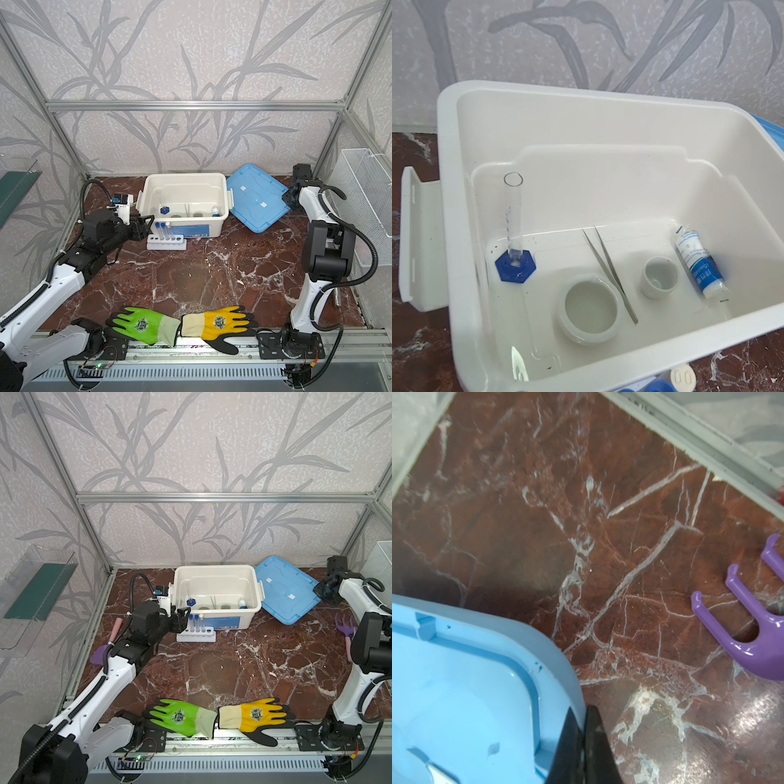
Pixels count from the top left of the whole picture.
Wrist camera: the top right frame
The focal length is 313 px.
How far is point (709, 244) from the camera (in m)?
0.417
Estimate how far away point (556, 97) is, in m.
0.280
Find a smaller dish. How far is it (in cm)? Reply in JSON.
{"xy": [657, 281], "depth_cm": 37.9}
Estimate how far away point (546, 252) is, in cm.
37.2
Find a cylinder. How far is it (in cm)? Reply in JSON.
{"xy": [511, 224], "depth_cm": 34.5}
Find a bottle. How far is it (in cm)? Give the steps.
Pixel: (699, 261)
Opposite edges: (678, 228), (718, 295)
Apparent size = √((718 - 678)² + (295 - 228)²) = 78 px
Actual size ≈ 10.0 cm
Depth = focal length × actual size / apparent size = 313 × 10.0 / 78 = 40.1 cm
